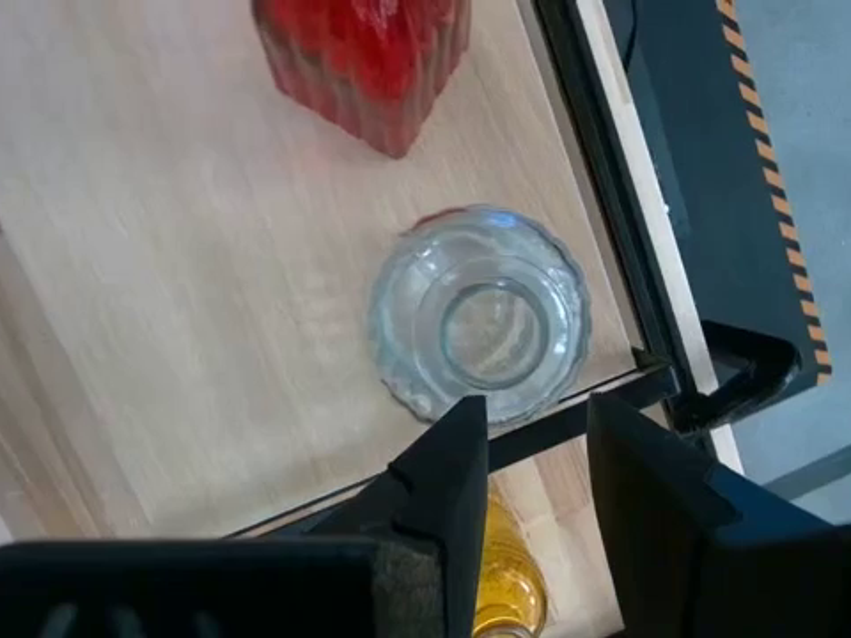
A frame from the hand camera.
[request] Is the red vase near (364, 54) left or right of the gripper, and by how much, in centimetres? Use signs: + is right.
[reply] -4.0
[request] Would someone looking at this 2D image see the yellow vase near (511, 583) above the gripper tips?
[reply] no
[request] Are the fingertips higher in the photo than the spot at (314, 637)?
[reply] yes
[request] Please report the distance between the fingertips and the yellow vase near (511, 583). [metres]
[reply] 0.220
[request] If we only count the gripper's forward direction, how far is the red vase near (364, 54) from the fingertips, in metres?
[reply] 0.057
